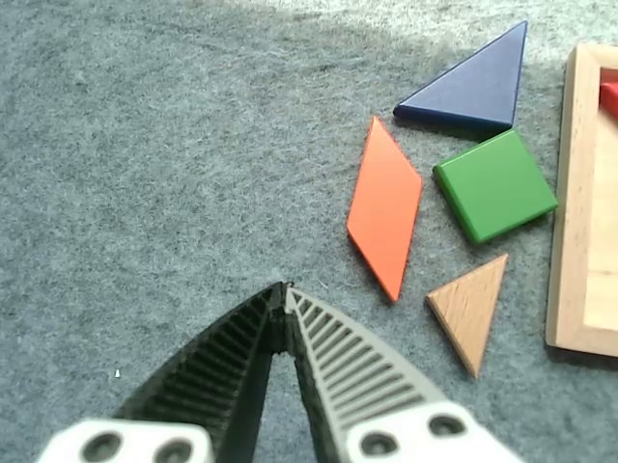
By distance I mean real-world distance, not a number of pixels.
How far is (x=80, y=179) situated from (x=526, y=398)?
20.4 centimetres

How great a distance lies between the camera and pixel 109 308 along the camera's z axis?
7.18 inches

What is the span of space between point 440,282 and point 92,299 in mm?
144

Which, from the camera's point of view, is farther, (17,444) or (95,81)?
(95,81)

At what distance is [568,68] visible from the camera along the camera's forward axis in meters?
0.18

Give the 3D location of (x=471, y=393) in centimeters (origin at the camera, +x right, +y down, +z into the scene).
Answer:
(6.2, 6.2, 16.7)

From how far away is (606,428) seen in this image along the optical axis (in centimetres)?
16.2

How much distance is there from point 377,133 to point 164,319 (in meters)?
0.12

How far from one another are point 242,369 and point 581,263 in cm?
13.6

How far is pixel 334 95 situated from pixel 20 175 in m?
0.14

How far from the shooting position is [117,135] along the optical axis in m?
0.20

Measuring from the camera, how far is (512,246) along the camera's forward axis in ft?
0.57

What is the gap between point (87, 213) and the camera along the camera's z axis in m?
0.19

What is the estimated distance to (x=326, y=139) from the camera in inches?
7.36

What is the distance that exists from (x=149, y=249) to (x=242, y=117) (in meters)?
0.07

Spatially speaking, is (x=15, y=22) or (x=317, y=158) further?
(x=15, y=22)

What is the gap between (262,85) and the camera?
193 mm

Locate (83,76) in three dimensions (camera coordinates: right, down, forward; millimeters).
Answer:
(-103, -71, 201)

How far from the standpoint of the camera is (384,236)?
0.554 feet

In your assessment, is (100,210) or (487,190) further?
(100,210)

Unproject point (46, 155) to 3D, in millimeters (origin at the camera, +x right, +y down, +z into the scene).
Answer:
(-117, -34, 196)
